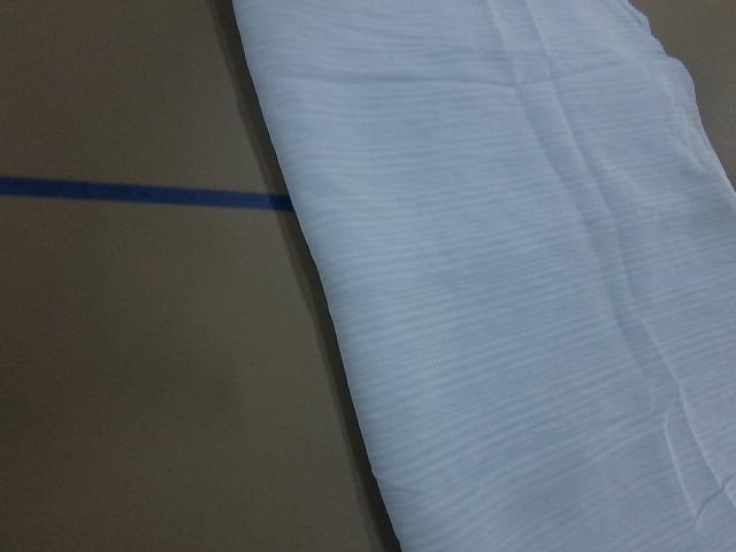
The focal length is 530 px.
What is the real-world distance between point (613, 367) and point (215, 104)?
287mm

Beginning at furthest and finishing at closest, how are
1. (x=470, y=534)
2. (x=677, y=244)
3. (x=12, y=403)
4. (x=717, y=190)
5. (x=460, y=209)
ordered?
1. (x=717, y=190)
2. (x=677, y=244)
3. (x=460, y=209)
4. (x=470, y=534)
5. (x=12, y=403)

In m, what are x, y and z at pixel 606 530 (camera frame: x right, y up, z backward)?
(0.135, -0.143, -0.303)

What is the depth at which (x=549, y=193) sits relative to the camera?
357 mm

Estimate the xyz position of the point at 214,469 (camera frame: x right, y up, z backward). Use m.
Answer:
(-0.072, -0.089, -0.248)

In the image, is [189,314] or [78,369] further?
[189,314]

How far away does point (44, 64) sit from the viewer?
10.83 inches

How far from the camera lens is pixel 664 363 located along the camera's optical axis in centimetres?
35.2

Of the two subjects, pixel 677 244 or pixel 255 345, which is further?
pixel 677 244

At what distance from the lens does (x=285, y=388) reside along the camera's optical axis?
0.27 m

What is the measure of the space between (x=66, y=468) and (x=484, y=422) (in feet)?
0.67

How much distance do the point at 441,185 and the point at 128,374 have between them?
202 millimetres

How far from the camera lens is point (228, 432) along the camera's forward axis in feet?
0.84

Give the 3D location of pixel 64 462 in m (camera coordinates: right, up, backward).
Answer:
(-0.131, -0.079, -0.230)

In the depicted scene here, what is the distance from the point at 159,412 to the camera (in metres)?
0.25

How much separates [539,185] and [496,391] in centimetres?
14.4

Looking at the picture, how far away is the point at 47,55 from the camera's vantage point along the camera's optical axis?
0.28 metres

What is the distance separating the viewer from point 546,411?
0.31 meters

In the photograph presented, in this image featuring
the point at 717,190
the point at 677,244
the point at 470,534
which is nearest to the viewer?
the point at 470,534

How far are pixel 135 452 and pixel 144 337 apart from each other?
52mm

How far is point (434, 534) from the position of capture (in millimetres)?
267
